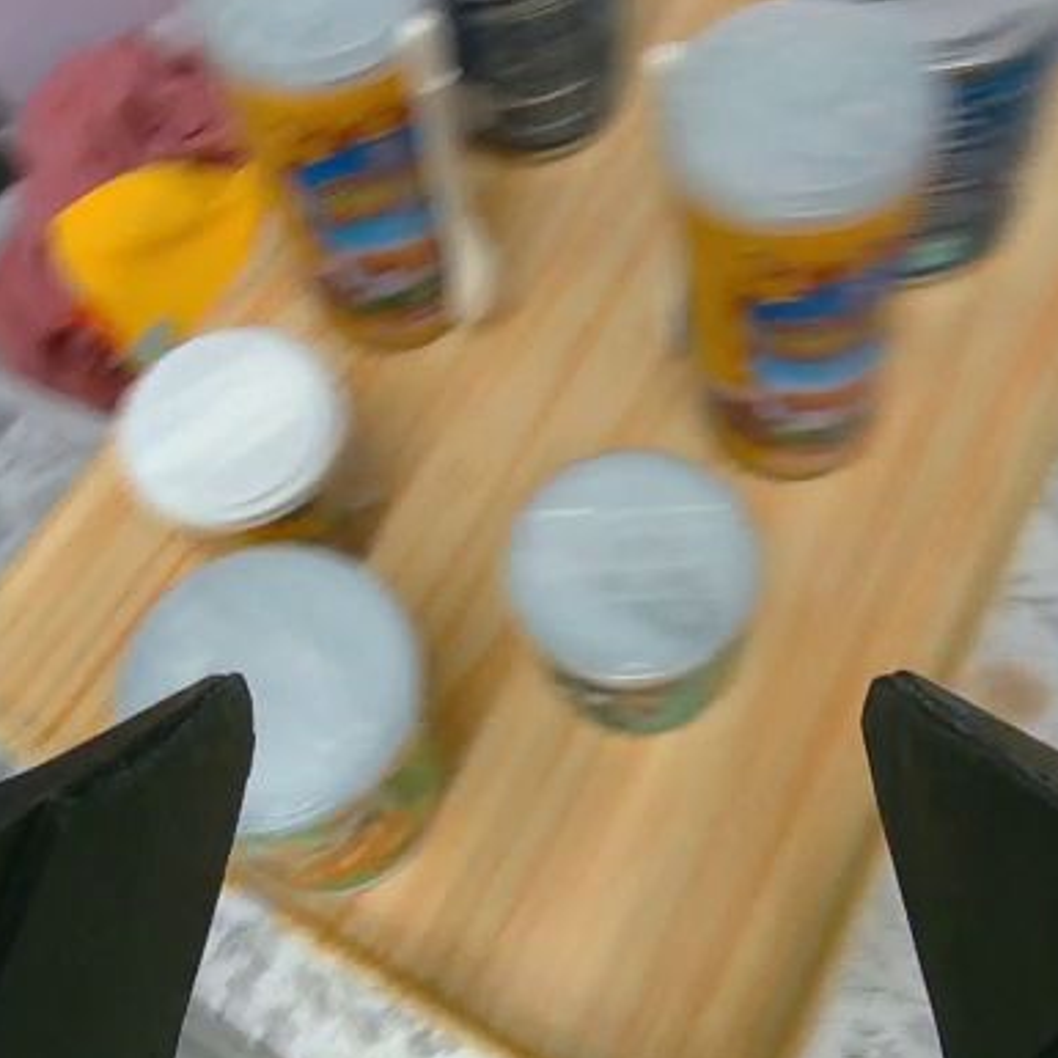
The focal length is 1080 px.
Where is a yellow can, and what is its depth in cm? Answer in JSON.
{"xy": [803, 114], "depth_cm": 23.9}
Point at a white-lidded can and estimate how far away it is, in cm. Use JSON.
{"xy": [630, 559], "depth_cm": 28.7}
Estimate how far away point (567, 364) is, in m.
0.395
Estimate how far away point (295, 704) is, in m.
0.257
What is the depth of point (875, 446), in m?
0.361
